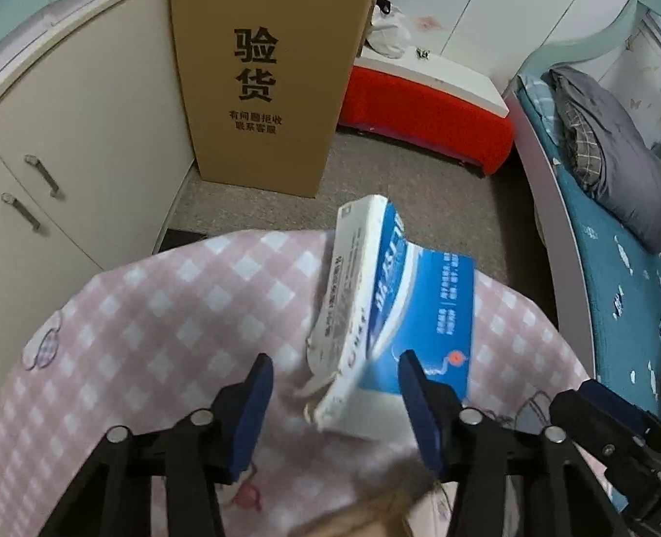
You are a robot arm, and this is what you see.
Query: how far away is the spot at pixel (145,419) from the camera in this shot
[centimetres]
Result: 11.8 centimetres
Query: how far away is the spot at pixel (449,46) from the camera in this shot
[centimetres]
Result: 99.0 centimetres
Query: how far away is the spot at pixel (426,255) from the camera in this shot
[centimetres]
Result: 17.8 centimetres
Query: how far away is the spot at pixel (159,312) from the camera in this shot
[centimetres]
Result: 14.2 centimetres
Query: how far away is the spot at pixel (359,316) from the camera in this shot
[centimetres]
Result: 12.2 centimetres
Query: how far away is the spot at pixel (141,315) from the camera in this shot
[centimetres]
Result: 13.9 centimetres
